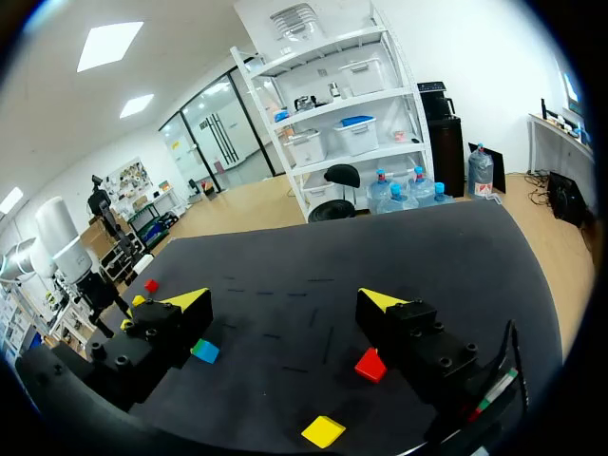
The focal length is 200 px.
* **the point at <374, 195> or the point at <259, 118> in front:** The point at <374, 195>.
* **distance from camera to the point at <277, 95>:** 1.67m.
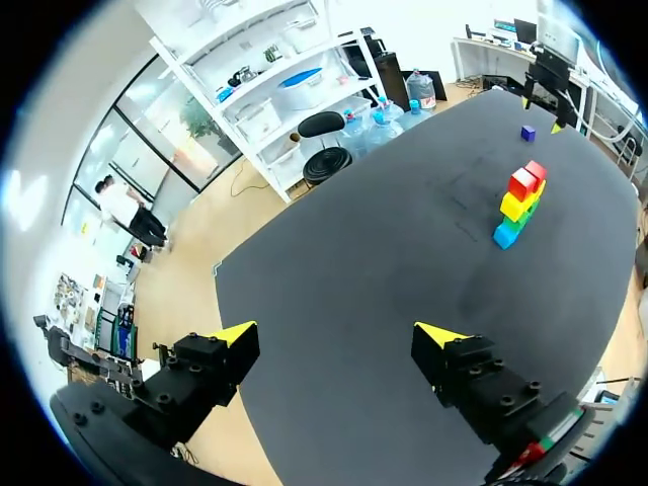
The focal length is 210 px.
* **the point at <190, 230> or the point at <455, 234> in front:** The point at <455, 234>.
* **distance from camera to the point at <359, 394>:** 0.25m.
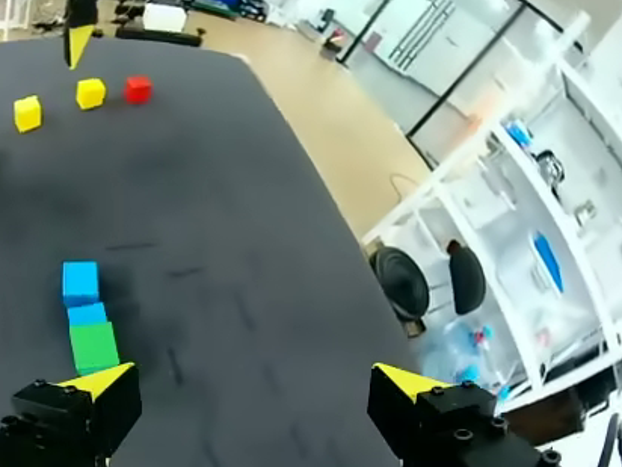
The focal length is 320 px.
* **the point at <46, 97> or the point at <95, 384> in front:** The point at <95, 384>.
* **distance from camera to the point at <222, 399>:** 0.24m.
